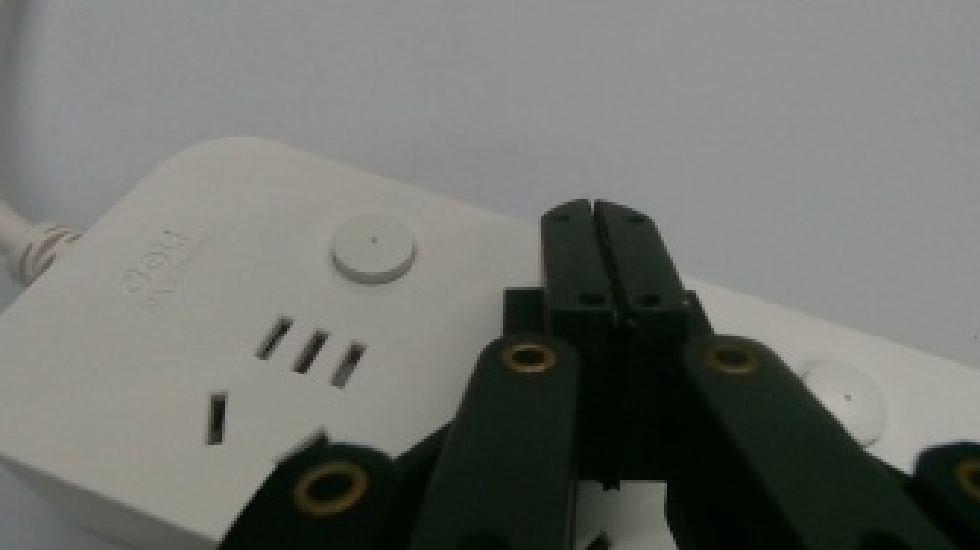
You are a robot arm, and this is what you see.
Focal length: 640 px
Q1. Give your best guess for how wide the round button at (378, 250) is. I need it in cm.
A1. 1.4 cm.

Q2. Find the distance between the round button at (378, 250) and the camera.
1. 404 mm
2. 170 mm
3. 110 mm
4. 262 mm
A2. 3. 110 mm

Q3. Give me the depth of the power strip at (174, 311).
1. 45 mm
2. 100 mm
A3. 2. 100 mm

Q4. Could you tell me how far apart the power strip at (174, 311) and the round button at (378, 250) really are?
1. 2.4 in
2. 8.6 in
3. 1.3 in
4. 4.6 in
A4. 3. 1.3 in

